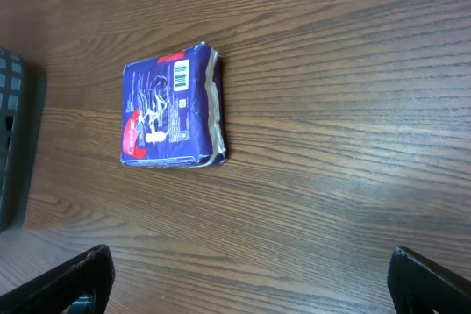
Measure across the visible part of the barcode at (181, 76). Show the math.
True span ≈ 3.3 cm
Edges: (181, 60), (181, 90)
Apparent span = 90 - 60 = 30 px
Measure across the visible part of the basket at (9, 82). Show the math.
True span ≈ 32.8 cm
Edges: (8, 51), (8, 227)
Apparent span = 227 - 51 = 176 px
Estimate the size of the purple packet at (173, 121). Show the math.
True span ≈ 12.1 cm
Edges: (173, 54), (173, 166)
Apparent span = 166 - 54 = 112 px
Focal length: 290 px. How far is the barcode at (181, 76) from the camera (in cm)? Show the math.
Distance = focal length × true span / apparent span = 290 × 3.3 / 30 = 31.9 cm
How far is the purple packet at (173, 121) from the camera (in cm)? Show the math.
Distance = focal length × true span / apparent span = 290 × 12.1 / 112 = 31.3 cm
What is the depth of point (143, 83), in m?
0.328
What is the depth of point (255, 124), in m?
0.322
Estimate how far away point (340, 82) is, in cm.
27.9
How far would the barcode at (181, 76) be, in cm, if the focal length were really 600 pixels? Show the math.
Distance = focal length × true span / apparent span = 600 × 3.3 / 30 = 66.0 cm
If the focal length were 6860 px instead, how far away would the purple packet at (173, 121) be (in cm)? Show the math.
Distance = focal length × true span / apparent span = 6860 × 12.1 / 112 = 741.1 cm
